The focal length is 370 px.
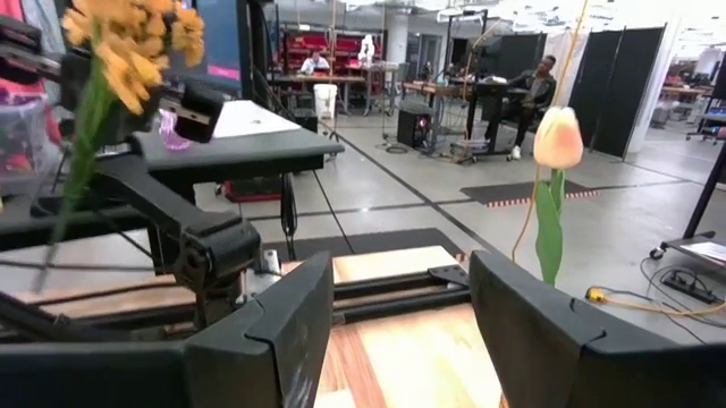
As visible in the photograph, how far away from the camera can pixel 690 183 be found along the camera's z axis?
426.8 centimetres

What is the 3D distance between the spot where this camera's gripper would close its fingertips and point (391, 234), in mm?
2631

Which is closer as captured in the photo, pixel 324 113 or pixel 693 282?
pixel 693 282

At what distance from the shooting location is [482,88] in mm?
4473

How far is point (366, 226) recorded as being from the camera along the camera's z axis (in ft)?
9.253

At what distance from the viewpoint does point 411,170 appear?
4.185 meters

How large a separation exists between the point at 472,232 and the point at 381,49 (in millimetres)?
3866

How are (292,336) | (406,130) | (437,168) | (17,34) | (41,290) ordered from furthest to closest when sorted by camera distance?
(406,130) > (437,168) > (41,290) > (17,34) > (292,336)

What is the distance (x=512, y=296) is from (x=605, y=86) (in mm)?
6170

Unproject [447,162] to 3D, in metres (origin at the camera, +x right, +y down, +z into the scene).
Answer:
(0.995, -0.543, 4.553)

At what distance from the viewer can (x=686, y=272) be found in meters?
2.311

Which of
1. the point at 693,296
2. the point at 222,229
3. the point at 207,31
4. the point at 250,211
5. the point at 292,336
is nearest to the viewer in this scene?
the point at 292,336

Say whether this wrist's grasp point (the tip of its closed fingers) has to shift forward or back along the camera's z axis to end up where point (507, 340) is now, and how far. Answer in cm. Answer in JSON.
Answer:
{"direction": "back", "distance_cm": 2.3}

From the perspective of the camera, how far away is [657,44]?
176.70 inches

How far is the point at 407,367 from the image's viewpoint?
446 mm

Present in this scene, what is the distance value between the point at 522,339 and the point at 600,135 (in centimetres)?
617.8

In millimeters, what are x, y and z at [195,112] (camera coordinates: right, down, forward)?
(-179, -97, 376)

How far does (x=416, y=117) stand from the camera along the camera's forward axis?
4965 millimetres

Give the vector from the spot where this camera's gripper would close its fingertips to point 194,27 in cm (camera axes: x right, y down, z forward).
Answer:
(-17.1, -18.4, 22.4)

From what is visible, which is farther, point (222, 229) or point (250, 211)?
point (250, 211)

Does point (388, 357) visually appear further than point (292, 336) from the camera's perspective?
Yes

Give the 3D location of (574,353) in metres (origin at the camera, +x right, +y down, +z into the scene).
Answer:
(0.036, 0.025, 0.062)

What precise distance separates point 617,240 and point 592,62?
11.538 ft

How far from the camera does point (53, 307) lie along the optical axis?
48.9 centimetres

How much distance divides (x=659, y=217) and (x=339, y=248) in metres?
2.951

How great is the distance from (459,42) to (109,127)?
5421 millimetres

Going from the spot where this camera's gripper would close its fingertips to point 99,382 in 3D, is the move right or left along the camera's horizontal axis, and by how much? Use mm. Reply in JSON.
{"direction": "left", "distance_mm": 37}
